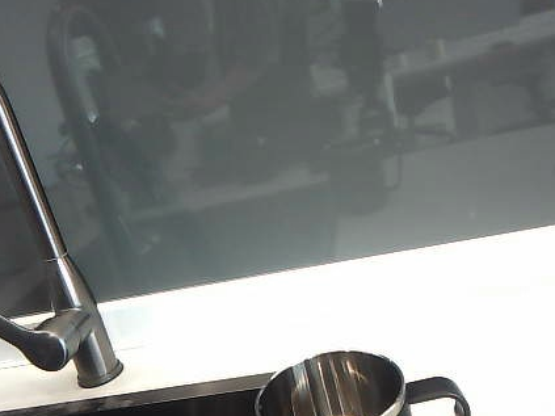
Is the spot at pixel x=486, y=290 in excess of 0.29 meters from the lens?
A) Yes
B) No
A
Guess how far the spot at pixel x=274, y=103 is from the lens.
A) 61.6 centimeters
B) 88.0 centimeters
A
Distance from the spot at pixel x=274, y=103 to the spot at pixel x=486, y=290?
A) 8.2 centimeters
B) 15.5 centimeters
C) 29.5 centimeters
C
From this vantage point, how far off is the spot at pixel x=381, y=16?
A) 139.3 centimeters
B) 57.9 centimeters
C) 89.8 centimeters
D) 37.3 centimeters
B
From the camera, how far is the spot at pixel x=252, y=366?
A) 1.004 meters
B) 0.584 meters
B
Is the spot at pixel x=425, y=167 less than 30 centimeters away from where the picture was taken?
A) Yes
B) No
B
